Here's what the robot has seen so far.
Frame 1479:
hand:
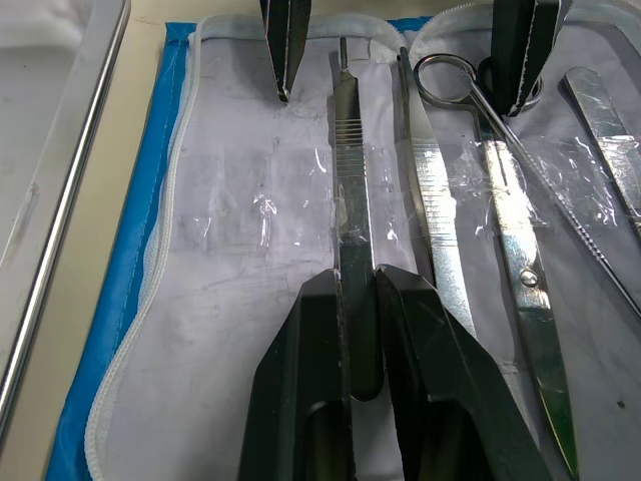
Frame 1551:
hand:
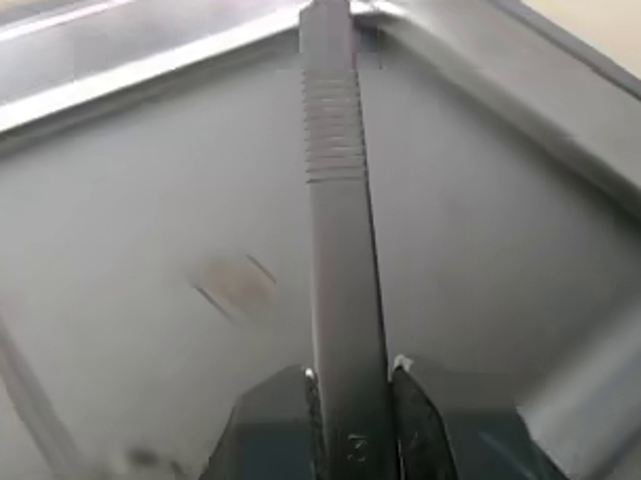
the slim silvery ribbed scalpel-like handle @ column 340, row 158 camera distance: 12.1 cm
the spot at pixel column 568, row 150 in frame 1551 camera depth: 28.8 cm
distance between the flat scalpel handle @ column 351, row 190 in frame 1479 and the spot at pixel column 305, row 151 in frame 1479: 2.2 cm
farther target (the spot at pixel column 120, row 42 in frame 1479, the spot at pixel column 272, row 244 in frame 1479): the spot at pixel column 120, row 42 in frame 1479
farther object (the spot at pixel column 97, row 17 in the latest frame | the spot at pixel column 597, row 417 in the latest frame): the spot at pixel column 97, row 17 in the latest frame
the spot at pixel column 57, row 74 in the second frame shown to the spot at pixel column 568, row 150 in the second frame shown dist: 17.1 cm
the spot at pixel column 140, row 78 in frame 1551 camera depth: 28.2 cm
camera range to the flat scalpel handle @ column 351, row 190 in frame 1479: 12.0 cm
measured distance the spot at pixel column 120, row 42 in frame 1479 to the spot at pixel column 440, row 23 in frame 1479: 13.2 cm
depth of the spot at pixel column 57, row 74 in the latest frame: 26.5 cm
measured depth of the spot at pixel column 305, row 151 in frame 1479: 12.9 cm
